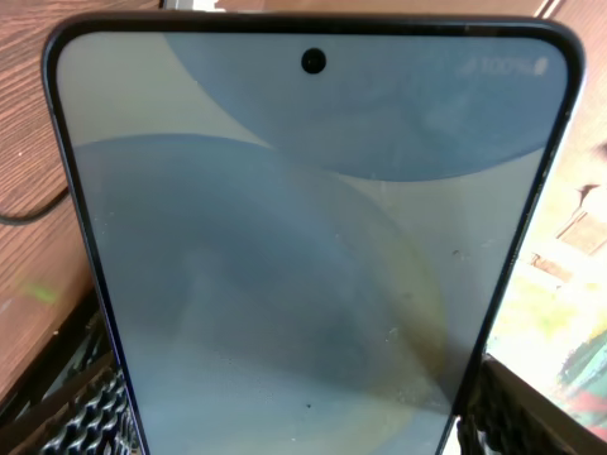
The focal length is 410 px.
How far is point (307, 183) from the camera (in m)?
0.07
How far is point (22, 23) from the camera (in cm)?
19.6
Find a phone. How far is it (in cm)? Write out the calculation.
Position in the image: (307, 153)
Opposite edges: (82, 233), (522, 233)
Apparent size = 522 - 82 = 440 px
Real size ≈ 7.5 cm
Distance from the camera = focal length * real size / apparent size = 410 * 7.5 / 440 = 7.0 cm
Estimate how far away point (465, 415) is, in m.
0.09
